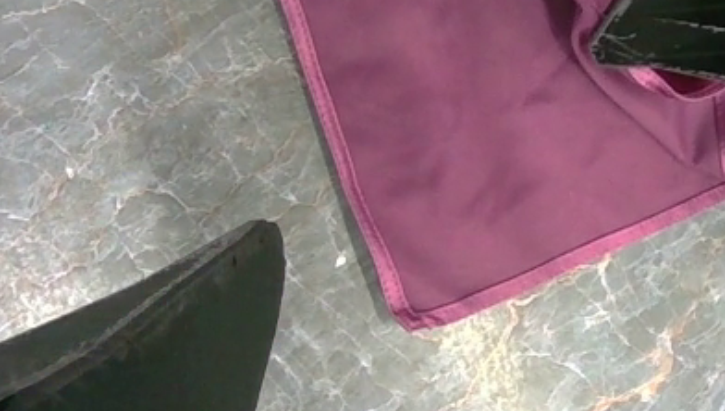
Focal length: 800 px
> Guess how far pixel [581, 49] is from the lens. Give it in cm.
about 35.8 cm
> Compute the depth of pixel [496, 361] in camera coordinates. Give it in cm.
about 35.7 cm
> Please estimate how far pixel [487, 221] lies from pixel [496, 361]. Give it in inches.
about 2.5 in
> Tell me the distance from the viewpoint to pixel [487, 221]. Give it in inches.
about 13.9 in
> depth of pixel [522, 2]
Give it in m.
about 0.358 m
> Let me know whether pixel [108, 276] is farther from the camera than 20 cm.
yes
